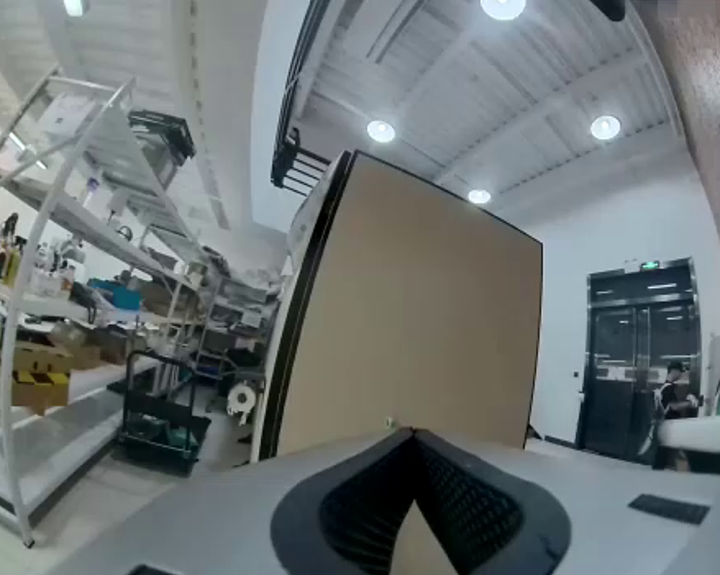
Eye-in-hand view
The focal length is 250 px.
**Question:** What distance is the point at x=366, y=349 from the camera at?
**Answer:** 68.3 cm

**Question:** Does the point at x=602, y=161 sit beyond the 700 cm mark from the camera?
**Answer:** No

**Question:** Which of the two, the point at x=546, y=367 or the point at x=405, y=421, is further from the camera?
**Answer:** The point at x=546, y=367

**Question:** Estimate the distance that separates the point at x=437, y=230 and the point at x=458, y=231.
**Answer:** 9.2 cm

